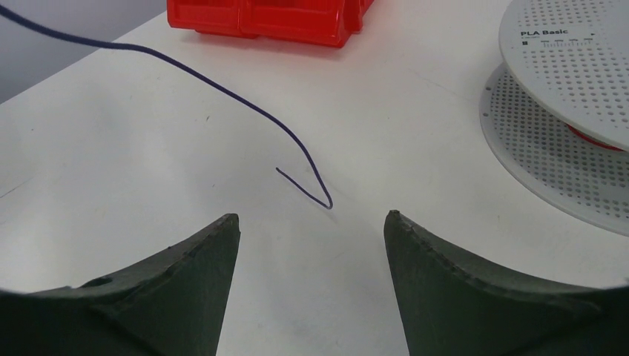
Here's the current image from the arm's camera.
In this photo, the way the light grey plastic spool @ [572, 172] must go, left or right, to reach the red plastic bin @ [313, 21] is left.
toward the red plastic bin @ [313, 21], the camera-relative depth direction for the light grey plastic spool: farther
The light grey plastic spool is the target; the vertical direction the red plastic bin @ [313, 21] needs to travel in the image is down.
